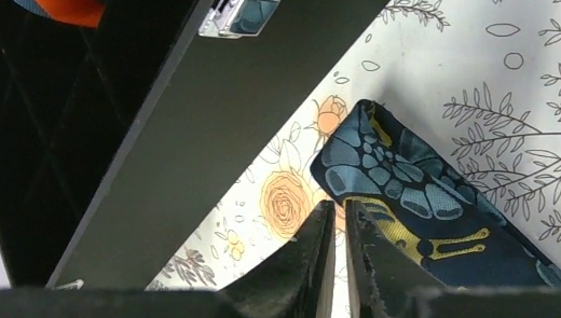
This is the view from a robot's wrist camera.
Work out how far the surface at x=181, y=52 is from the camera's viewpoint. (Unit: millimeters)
151

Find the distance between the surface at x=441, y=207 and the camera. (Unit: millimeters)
147

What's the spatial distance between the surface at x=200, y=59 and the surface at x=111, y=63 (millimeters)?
103

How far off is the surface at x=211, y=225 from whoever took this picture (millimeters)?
289

